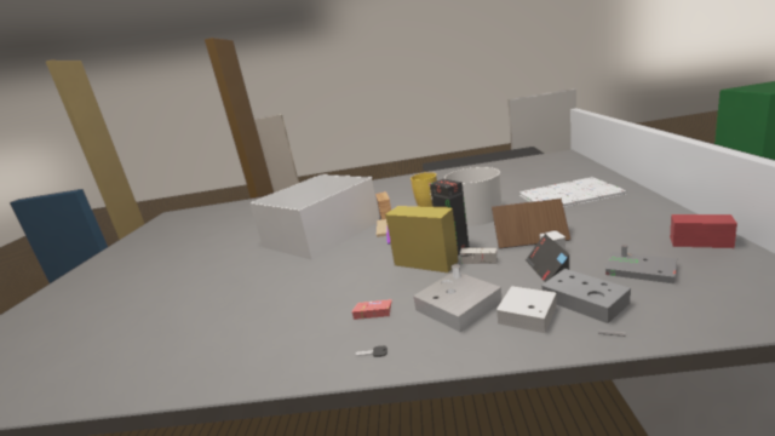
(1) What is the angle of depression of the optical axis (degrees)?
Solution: 20
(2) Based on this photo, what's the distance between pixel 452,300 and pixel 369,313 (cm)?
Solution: 13.8
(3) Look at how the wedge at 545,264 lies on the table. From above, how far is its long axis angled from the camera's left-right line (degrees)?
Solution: 86
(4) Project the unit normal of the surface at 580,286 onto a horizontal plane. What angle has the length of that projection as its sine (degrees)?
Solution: 2
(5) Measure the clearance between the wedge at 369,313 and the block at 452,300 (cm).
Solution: 4.3
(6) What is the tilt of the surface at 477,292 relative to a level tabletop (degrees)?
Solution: 0
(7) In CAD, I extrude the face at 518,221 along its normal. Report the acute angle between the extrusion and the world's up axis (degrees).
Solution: 53
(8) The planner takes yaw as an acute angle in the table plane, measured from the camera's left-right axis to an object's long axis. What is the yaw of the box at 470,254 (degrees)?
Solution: 17
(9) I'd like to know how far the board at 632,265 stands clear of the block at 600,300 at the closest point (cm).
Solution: 5.7
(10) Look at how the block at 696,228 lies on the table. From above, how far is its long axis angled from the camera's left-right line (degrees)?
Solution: 25
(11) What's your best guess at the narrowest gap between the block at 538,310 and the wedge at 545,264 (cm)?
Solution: 6.2
